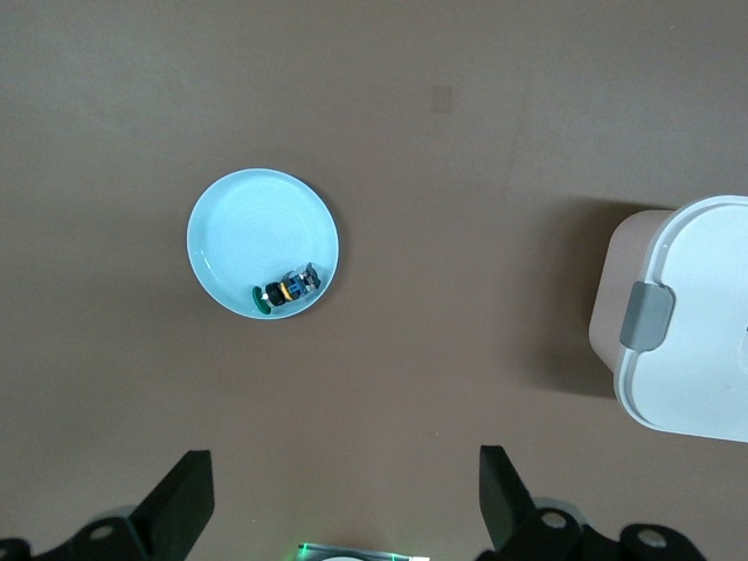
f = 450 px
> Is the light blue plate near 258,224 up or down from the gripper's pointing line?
To aim directly at the light blue plate near 258,224, the end effector must shift, in its own frame, up.
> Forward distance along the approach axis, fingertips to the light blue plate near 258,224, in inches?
The forward distance from the fingertips along the approach axis to the light blue plate near 258,224 is 16.0 in.
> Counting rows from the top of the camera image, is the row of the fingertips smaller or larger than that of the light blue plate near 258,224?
The row number is larger for the fingertips.
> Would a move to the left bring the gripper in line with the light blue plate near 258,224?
Yes
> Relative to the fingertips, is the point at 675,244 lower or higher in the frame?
In the frame, the point at 675,244 appears higher than the fingertips.
